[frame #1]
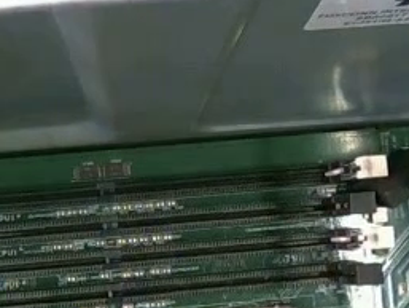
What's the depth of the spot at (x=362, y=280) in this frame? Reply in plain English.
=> Maybe 179 mm.
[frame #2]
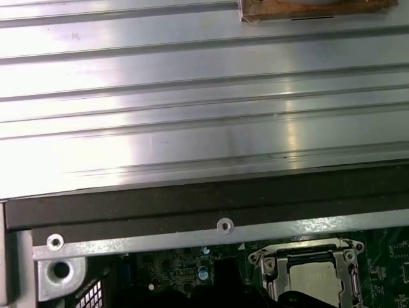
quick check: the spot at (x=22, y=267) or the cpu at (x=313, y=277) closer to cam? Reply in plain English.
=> The spot at (x=22, y=267) is closer to the camera.
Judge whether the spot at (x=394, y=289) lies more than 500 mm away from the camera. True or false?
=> false
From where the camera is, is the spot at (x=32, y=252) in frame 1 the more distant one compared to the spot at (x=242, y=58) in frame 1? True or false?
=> true
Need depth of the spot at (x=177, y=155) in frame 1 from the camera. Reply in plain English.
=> About 196 mm.
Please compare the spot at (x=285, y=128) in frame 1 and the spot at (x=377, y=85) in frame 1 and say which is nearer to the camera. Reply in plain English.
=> the spot at (x=377, y=85) in frame 1
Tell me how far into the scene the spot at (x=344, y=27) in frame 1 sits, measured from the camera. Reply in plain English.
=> The depth is 103 mm.
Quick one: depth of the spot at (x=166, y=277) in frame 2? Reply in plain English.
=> Estimated at 215 mm.
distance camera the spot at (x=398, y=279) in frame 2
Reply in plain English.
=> About 220 mm from the camera.
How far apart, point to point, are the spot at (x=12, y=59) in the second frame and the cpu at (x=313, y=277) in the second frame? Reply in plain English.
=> About 330 mm, straight-line.
